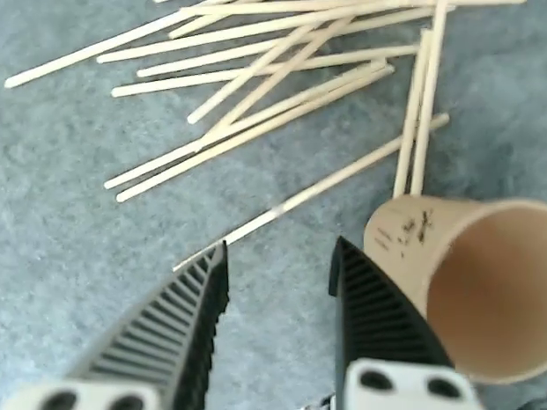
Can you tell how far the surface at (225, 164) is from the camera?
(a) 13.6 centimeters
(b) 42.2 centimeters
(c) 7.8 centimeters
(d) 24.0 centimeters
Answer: d
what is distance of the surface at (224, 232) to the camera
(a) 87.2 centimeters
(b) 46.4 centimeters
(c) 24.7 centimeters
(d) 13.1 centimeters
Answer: c
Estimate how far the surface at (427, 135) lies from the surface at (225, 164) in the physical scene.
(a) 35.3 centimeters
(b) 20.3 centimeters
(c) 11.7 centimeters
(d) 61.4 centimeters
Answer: c
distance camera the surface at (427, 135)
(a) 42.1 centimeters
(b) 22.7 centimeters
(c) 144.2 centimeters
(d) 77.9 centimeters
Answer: b
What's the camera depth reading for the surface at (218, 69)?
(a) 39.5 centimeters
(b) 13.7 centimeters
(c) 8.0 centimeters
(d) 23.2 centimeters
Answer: d
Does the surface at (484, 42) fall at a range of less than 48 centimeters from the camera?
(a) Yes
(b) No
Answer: a
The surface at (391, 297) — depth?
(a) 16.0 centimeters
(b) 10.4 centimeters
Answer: b
